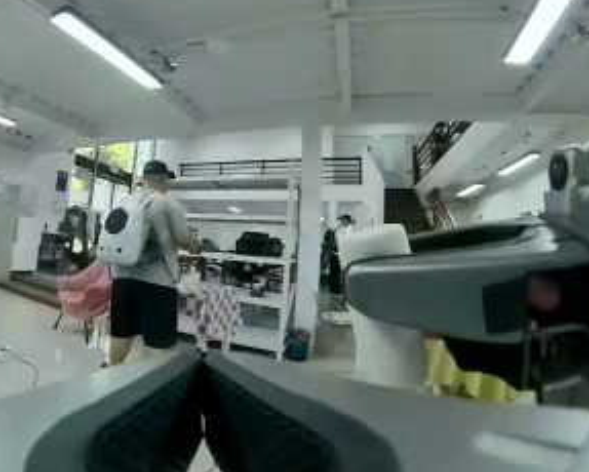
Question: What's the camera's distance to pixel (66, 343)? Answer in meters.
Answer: 2.389 meters

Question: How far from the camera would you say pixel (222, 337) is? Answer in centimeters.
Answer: 239.5 centimeters

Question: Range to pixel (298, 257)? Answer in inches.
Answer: 137.8 inches

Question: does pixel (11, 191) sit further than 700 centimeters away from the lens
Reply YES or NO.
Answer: NO

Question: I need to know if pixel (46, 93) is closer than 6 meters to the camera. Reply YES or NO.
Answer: YES

